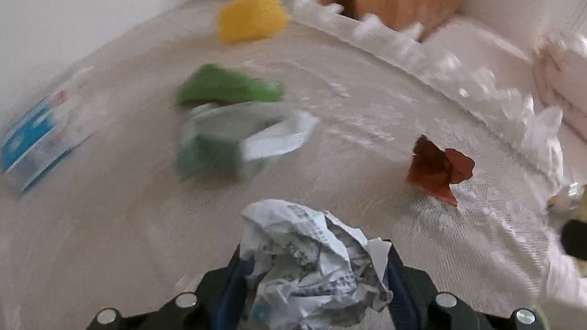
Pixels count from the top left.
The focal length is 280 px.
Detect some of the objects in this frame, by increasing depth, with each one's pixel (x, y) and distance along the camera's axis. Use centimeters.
1. crumpled red paper: [432, 170], 18.4 cm
2. green object: [211, 83], 21.8 cm

